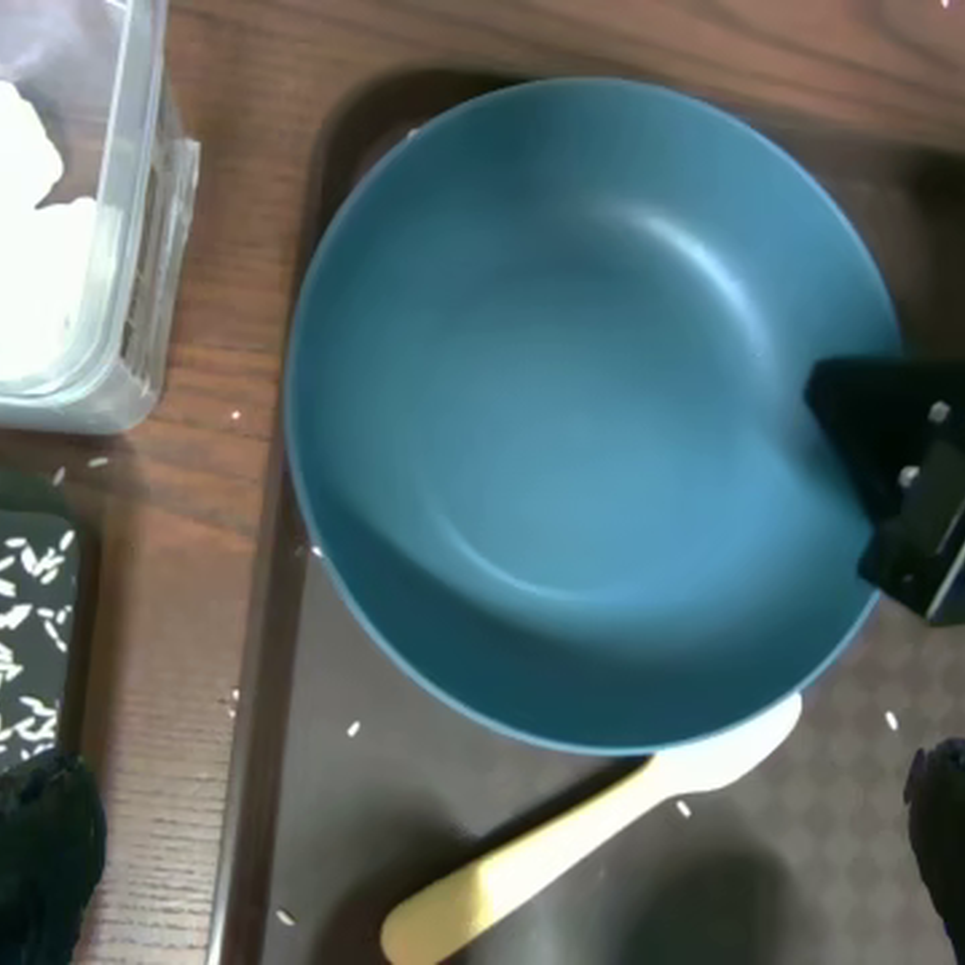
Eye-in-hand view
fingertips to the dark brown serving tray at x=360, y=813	210 millimetres
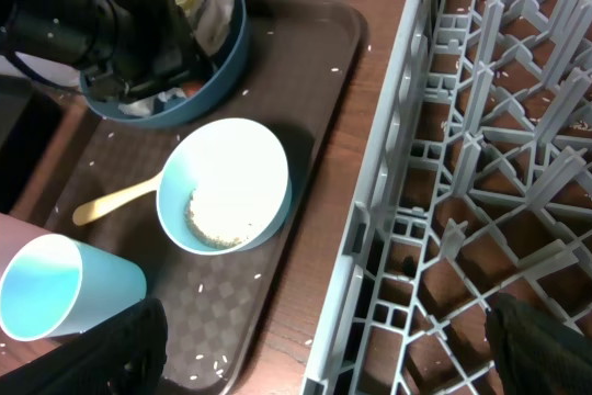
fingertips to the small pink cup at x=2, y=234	335 millimetres
